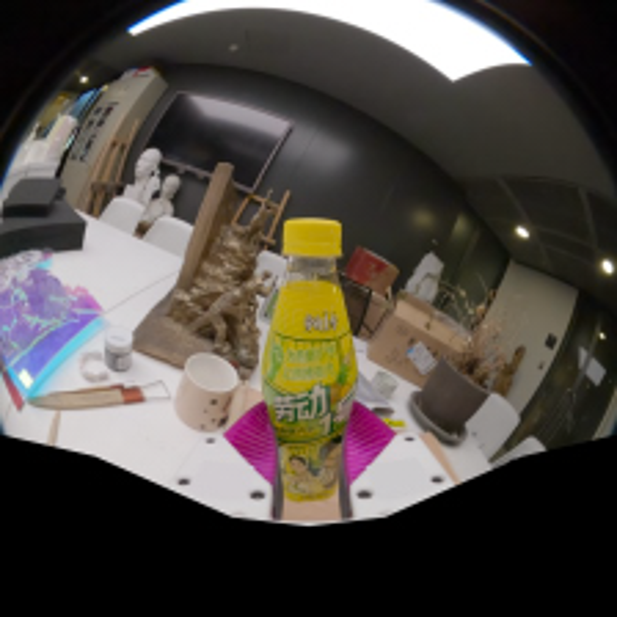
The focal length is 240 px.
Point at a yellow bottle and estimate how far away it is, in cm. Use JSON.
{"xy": [309, 370], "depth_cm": 10.5}
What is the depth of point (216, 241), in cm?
56.2
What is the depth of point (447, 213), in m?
2.558
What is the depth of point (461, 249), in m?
2.977
